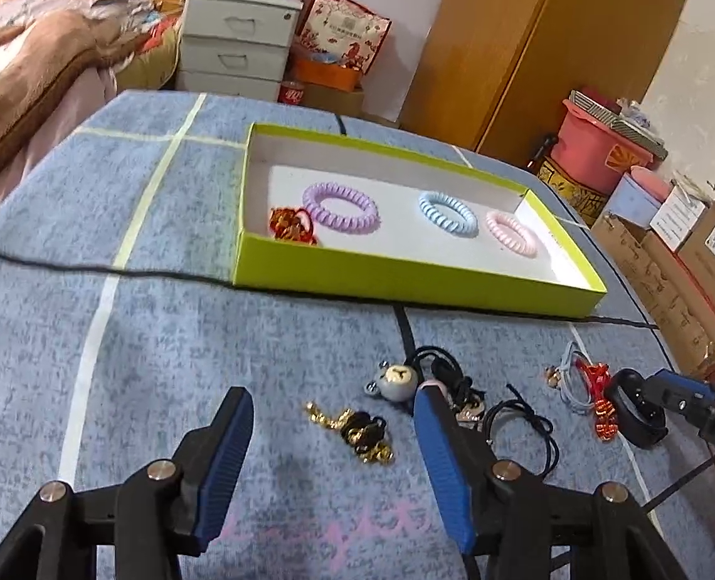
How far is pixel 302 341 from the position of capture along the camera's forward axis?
184 millimetres

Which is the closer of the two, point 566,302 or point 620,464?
point 620,464

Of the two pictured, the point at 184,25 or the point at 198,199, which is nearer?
the point at 198,199

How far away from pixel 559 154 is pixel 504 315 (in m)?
1.069

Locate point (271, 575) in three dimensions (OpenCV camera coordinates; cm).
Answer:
(-2.8, 9.7, 10.3)

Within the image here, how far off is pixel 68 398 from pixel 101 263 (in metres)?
0.081

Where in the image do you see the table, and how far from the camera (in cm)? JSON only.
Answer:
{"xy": [137, 341], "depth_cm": 15.1}

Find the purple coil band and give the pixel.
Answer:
(341,208)

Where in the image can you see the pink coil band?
(512, 233)

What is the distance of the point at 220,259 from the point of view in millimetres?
203

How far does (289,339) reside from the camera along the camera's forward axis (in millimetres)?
182

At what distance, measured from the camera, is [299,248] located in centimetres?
18.2

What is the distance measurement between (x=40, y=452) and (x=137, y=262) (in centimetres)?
11.2

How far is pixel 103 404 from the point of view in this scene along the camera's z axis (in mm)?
126

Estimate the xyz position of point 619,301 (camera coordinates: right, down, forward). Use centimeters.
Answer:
(27.5, 1.1, 33.6)

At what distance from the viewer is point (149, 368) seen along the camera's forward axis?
14.6 cm

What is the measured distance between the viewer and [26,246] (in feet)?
0.515

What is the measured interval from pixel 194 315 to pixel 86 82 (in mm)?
683

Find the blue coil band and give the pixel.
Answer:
(449, 214)

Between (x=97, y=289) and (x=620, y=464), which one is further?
(x=620, y=464)

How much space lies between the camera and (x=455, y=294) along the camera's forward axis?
0.741ft
